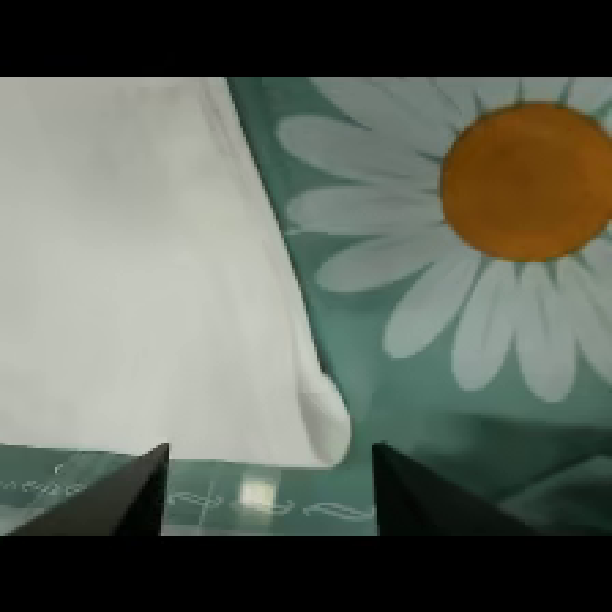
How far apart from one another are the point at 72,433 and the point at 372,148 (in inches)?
7.23

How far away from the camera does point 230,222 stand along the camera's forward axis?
0.18 meters

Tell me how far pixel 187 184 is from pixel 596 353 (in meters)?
0.12

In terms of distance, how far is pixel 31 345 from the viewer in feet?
0.81

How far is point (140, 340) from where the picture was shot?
0.721 feet

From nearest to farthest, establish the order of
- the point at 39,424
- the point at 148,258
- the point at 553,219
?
the point at 553,219 < the point at 148,258 < the point at 39,424

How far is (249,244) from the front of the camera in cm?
17.8

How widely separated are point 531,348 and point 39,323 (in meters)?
0.17

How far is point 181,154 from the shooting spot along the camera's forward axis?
171 mm

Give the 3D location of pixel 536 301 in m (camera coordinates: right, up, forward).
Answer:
(0.066, 0.009, 0.152)

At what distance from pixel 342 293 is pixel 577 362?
6.2 centimetres

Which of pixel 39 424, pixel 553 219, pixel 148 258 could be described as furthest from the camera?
pixel 39 424

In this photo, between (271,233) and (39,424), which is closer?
(271,233)

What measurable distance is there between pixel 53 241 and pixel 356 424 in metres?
0.12

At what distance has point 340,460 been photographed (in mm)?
213

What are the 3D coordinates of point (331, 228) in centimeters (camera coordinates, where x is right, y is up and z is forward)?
(1.8, 3.0, 16.5)

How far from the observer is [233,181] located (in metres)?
0.17

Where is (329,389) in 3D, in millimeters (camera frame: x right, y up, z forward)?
(20, -15, 196)

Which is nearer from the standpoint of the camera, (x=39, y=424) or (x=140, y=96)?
(x=140, y=96)

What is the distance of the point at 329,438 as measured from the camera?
208mm

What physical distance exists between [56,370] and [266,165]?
13.4 centimetres

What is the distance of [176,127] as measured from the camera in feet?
0.55

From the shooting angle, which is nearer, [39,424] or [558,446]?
[558,446]
